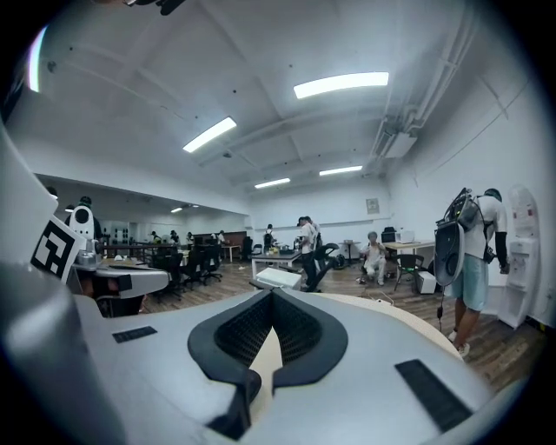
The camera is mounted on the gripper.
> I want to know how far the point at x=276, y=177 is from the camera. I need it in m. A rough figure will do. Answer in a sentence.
In camera coordinates, the point at x=276, y=177 has a depth of 4.4 meters.
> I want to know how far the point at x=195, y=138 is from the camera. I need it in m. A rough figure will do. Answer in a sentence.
In camera coordinates, the point at x=195, y=138 has a depth of 1.8 meters.
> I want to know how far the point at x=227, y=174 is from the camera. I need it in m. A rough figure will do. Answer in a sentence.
In camera coordinates, the point at x=227, y=174 has a depth of 4.4 meters.
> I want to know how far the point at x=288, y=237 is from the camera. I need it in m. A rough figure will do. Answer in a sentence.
In camera coordinates, the point at x=288, y=237 has a depth of 5.1 meters.
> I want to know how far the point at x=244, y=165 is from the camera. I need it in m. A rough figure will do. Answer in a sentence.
In camera coordinates, the point at x=244, y=165 has a depth of 4.0 meters.
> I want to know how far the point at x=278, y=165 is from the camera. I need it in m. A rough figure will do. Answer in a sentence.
In camera coordinates, the point at x=278, y=165 has a depth of 4.1 meters.
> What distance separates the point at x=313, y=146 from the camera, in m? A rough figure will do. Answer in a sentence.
Measured from the camera, the point at x=313, y=146 is 3.2 meters away.
